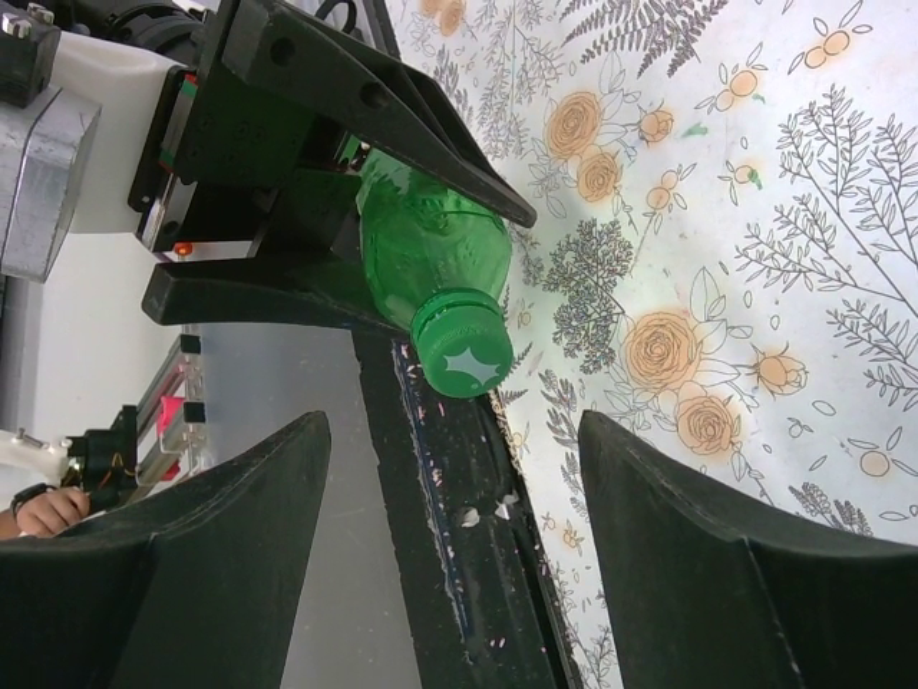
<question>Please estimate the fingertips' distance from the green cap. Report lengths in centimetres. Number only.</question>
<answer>3.3</answer>
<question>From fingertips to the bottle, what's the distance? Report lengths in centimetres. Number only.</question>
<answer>7.5</answer>
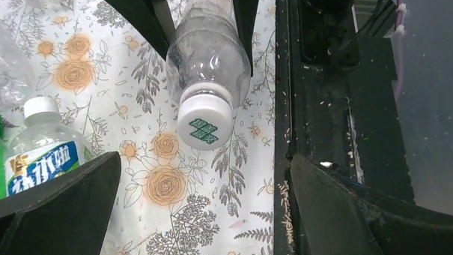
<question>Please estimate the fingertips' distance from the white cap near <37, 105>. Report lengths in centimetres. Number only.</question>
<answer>20.1</answer>
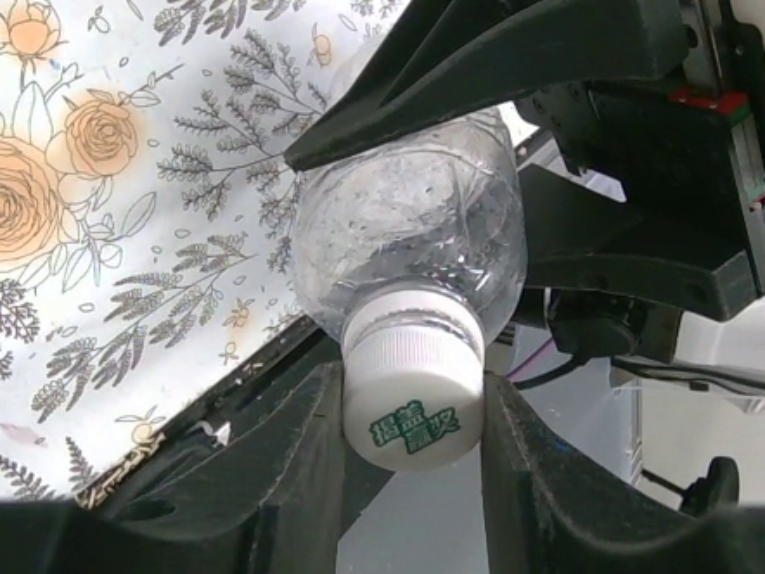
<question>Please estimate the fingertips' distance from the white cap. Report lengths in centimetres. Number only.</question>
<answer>2.0</answer>
